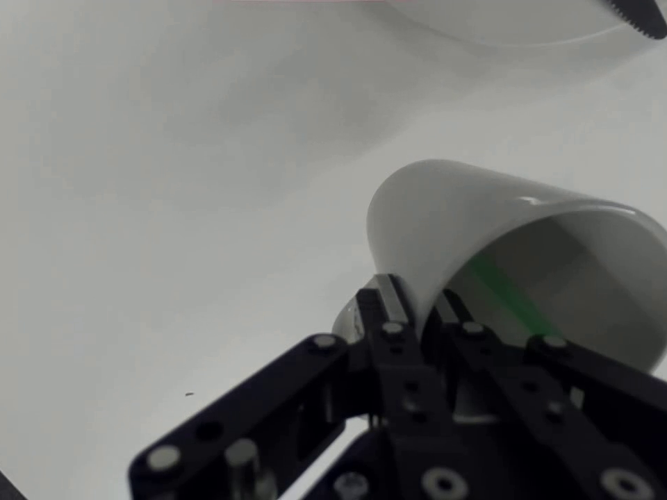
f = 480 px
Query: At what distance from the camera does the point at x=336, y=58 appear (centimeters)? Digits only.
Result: 27.9
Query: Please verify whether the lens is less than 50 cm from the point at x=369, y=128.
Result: Yes
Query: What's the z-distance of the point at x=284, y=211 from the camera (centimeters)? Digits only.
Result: 32.0
